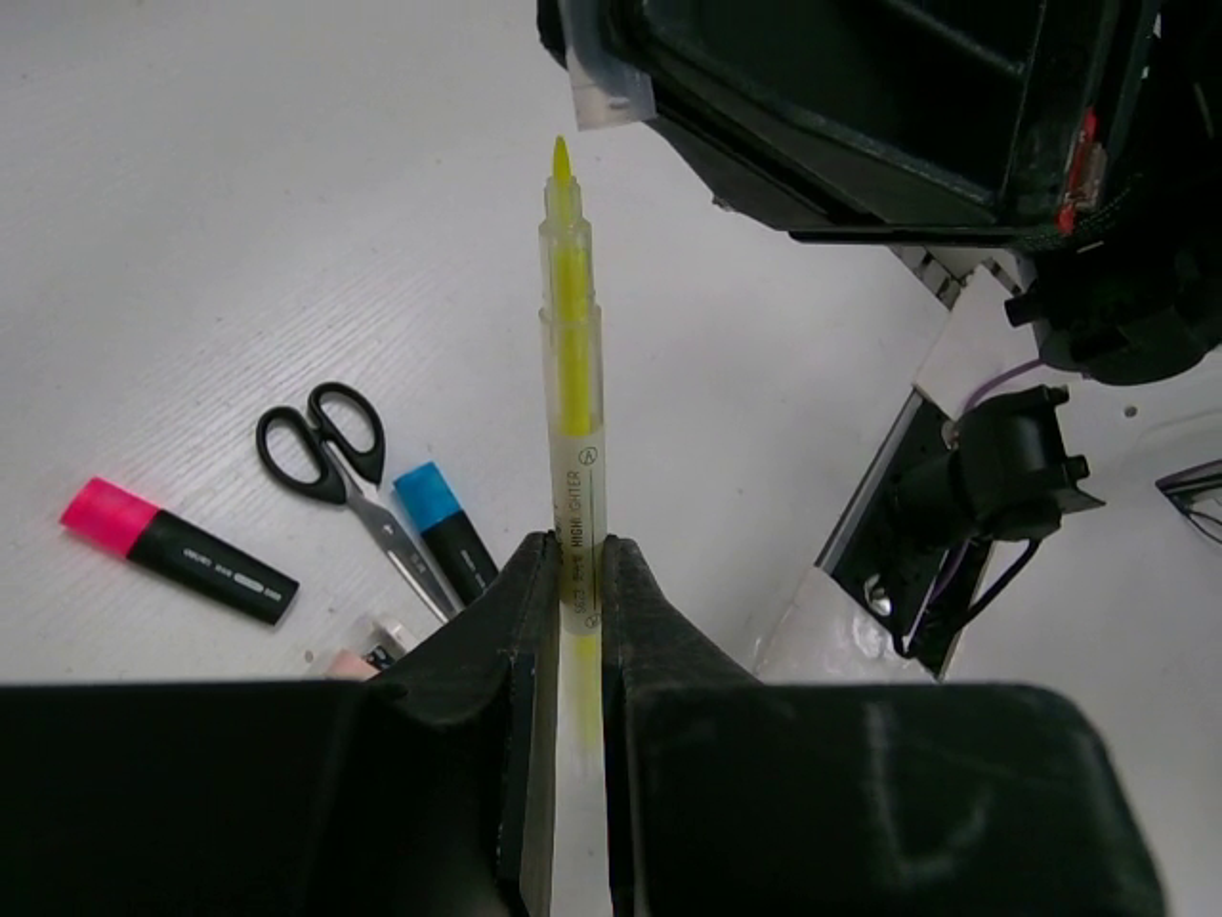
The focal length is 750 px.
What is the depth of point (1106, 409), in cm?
72.9
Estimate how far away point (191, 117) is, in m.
0.430
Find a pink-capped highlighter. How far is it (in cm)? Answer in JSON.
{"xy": [111, 516], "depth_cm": 33.6}
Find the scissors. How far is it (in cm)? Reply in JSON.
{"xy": [337, 486], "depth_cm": 39.2}
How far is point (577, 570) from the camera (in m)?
0.142
